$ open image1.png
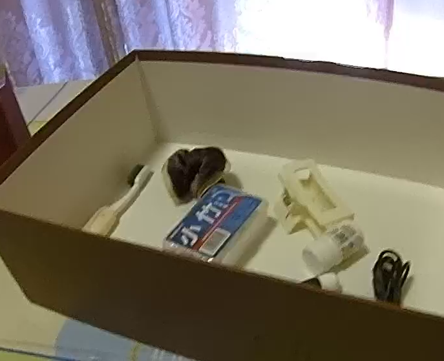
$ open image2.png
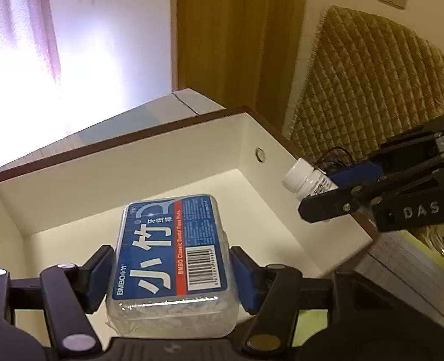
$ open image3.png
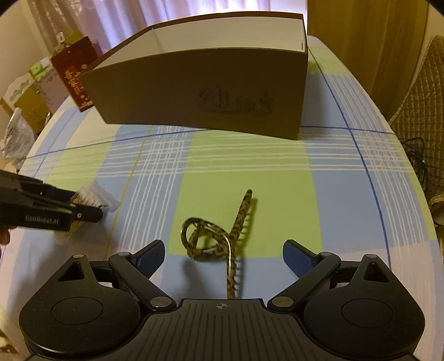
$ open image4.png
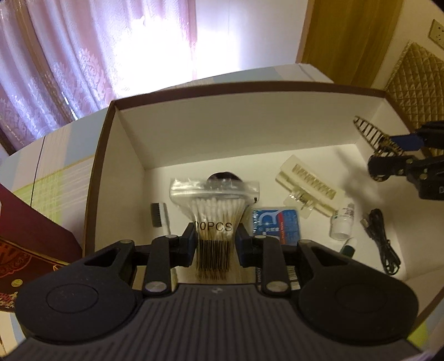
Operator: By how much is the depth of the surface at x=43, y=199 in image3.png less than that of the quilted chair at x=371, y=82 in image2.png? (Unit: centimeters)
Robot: 62.2 cm.
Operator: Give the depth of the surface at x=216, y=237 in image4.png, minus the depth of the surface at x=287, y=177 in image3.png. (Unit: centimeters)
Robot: -7.9 cm.
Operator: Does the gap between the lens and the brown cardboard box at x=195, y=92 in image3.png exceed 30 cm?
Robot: No.
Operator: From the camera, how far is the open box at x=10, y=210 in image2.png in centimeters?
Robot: 31.9 cm.
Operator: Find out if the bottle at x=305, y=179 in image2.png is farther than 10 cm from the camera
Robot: Yes.
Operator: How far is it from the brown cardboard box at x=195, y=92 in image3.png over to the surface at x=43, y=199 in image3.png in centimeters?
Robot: 20.3 cm.
